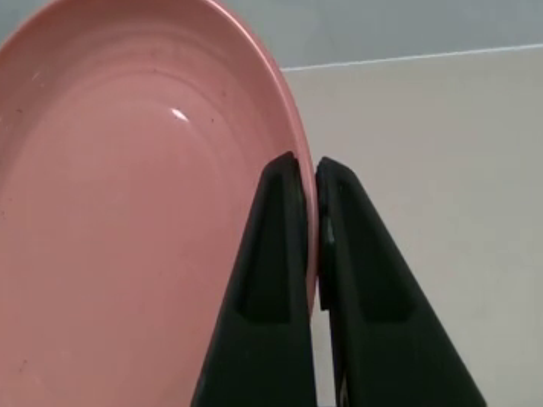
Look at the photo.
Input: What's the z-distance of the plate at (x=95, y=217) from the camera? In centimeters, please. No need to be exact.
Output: It's 16 cm away.
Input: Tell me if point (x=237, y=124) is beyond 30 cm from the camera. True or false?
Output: False.
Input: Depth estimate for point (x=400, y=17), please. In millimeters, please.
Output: Close to 715 mm.
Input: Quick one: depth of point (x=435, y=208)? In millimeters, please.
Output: Somewhere near 461 mm.
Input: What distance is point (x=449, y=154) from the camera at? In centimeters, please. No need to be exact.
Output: Point (x=449, y=154) sits about 51 cm away.
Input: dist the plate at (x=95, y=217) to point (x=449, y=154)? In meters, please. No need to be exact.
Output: About 0.42 m apart.
